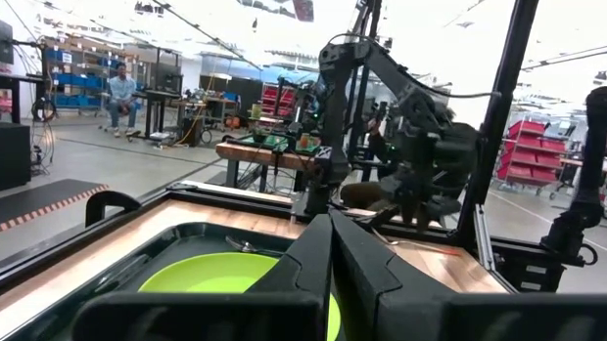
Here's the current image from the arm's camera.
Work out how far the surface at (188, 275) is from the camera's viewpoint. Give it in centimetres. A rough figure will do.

About 45 cm from the camera.

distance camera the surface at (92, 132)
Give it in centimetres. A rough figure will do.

About 550 cm from the camera.

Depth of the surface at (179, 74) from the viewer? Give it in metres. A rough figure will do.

5.54 m.

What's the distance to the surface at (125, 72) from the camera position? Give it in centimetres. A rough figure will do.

I'd estimate 539 cm.

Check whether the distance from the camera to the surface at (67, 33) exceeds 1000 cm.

nope

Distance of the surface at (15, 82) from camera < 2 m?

nope

